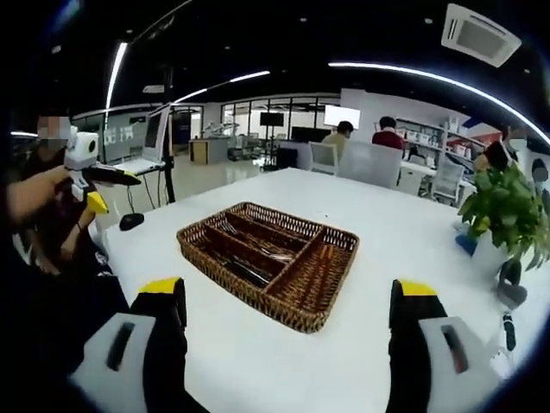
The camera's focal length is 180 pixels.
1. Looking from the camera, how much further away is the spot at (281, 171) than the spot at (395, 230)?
65.9 cm
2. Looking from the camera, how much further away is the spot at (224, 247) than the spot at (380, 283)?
8.8 cm
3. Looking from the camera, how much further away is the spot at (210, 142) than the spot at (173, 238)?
409.4 cm
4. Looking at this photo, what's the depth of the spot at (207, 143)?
450.3 cm
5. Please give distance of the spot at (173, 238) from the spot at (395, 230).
68.8 cm
